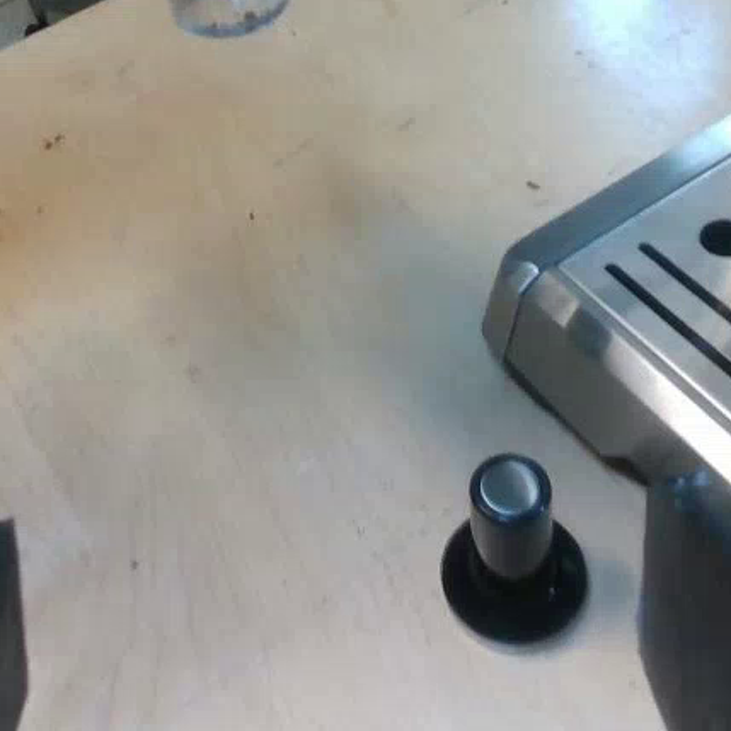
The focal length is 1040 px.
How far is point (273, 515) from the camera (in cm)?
40.2
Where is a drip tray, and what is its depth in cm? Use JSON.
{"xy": [684, 338], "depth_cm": 35.5}
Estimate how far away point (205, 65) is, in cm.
58.2
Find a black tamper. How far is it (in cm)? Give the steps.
Location: (513, 573)
Opposite edges: (443, 582), (562, 528)
Span in the image = √((562 − 443)² + (582 − 528)²) = 131 px
Physical span ≈ 4.7 cm
Depth = focal length × physical span / span in the image = 1040 × 4.7 / 131 = 37.3 cm
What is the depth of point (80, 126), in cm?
56.6
